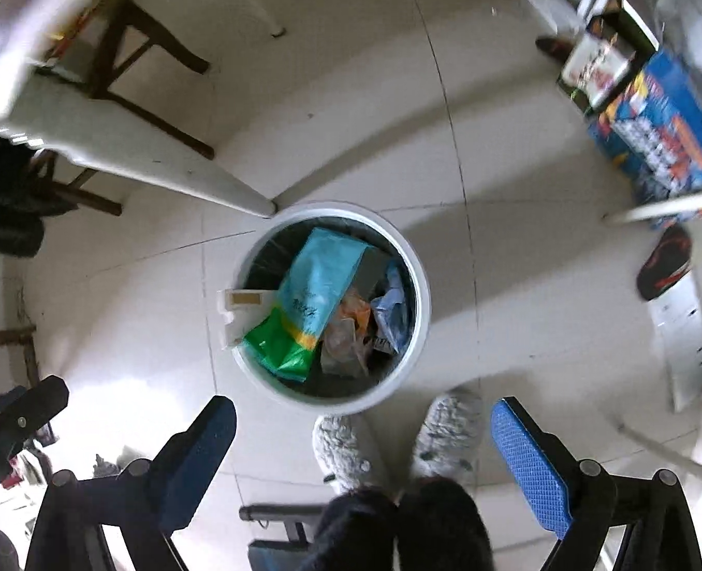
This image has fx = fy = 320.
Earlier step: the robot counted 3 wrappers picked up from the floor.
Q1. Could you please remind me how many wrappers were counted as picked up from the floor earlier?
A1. The robot counted 3 wrappers picked up from the floor.

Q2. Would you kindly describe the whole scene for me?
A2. The view looks down on a pale tiled floor with a round bin holding crumpled wrappers and a teal and green packet. A person in dark trousers and fuzzy grey footwear stands beside it, and two dark gripper fingers reach in from the lower corners. Furniture legs, dark wooden stools and colourful packages are around the edges.

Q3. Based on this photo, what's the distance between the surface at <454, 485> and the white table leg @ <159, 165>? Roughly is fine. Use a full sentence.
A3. Measured point to point, the surface at <454, 485> and the white table leg @ <159, 165> are 649 millimeters apart.

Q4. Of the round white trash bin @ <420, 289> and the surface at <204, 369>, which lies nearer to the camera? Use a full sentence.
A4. Looking at the round white trash bin @ <420, 289> and the surface at <204, 369>, the camera sits closer to the round white trash bin @ <420, 289>.

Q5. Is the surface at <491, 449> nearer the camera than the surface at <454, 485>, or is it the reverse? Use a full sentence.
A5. Between the surface at <454, 485> and the surface at <491, 449>, the nearer to the camera turns out to be the surface at <454, 485>.

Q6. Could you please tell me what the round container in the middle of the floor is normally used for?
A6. Holding rubbish.

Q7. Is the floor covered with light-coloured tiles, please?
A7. Yes, it is.

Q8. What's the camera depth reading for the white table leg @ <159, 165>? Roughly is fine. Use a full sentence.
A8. Measured from the camera, the white table leg @ <159, 165> is 316 millimeters away.

